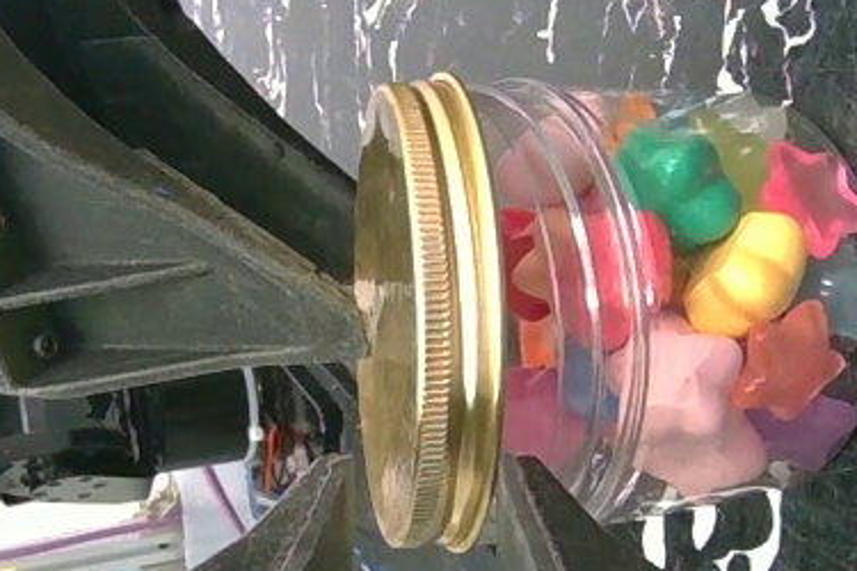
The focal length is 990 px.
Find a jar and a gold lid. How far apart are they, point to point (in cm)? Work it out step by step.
Jar: pixel (620, 279), depth ≈ 14.7 cm
Gold lid: pixel (426, 206), depth ≈ 13.8 cm
Gap across the image ≈ 3.0 cm
Depth gap = 14.7 - 13.8 = 0.9 cm
Distance = sqrt(gap across the image^2 + depth gap^2) = sqrt(3.0^2 + 0.9^2) = 3.1 cm
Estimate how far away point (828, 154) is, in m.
0.17
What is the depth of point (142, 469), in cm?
47.4
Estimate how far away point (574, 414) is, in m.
0.15
